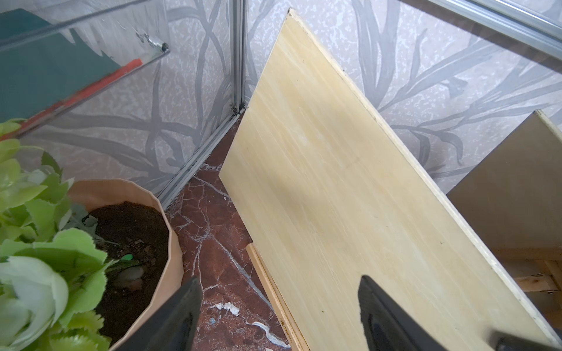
Pick whichever of the board at (344, 210) and the flower pot at (96, 194) is closer to the fingertips.
A) the board B) the flower pot
=> A) the board
